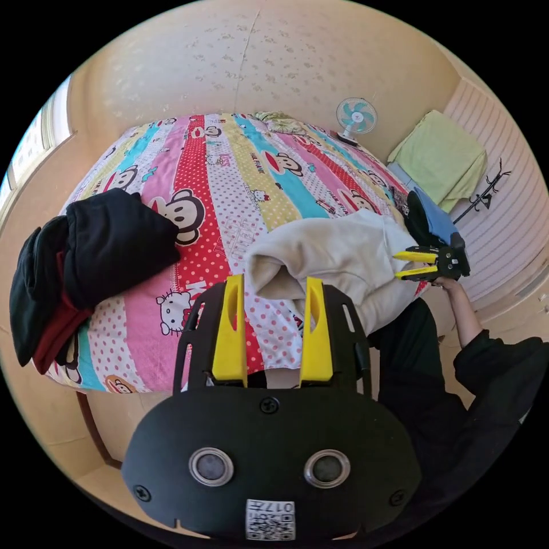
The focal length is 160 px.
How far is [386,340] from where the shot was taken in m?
0.49

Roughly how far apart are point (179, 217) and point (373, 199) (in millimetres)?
797

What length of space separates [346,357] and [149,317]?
31.2cm

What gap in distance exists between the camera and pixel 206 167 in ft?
1.51

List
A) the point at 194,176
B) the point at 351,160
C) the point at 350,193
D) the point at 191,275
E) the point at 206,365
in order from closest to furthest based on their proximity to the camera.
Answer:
the point at 206,365 < the point at 191,275 < the point at 194,176 < the point at 350,193 < the point at 351,160

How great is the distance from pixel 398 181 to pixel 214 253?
146.7 cm

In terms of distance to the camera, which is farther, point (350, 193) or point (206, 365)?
point (350, 193)

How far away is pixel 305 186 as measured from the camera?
0.54m

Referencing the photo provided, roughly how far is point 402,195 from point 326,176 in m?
0.63

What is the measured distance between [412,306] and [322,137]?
1.40 metres

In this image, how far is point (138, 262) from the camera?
23.7cm

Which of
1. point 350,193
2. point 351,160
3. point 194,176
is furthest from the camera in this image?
point 351,160

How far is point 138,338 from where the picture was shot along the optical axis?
0.21 m

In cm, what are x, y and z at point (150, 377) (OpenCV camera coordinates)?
(-22.7, 17.3, 20.5)

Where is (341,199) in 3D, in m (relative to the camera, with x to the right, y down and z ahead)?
(0.255, -0.319, 0.563)

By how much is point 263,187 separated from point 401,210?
744 mm

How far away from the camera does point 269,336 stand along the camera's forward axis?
274 millimetres

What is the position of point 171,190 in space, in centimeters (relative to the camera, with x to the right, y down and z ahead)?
(-32.1, -27.3, 38.7)

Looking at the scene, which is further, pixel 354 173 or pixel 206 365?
pixel 354 173

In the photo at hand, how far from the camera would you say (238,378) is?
0.200 ft

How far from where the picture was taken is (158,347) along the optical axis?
22.0 centimetres

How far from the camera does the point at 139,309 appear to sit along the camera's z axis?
233mm
